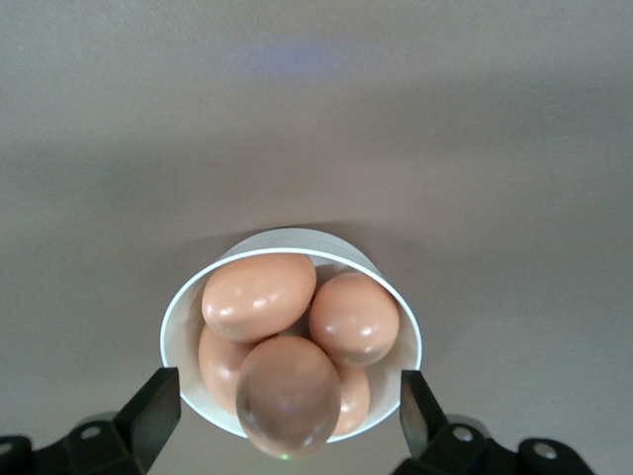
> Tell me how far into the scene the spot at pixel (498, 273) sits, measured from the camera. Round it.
The estimated depth of the spot at pixel (498, 273) from the camera is 21 cm.
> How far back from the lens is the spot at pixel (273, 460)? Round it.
The spot at pixel (273, 460) is at a depth of 28 cm.
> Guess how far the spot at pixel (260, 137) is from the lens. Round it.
The spot at pixel (260, 137) is at a depth of 18 cm.
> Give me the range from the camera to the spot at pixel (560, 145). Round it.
Judging by eye, the spot at pixel (560, 145) is 18 cm from the camera.
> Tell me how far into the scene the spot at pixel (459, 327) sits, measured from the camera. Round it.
From the viewpoint of this photo, the spot at pixel (459, 327) is 22 cm away.
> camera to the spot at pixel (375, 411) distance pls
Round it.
The range from the camera to the spot at pixel (375, 411) is 19 cm.
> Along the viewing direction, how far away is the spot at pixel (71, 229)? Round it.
Seen from the camera, the spot at pixel (71, 229) lies at a depth of 20 cm.
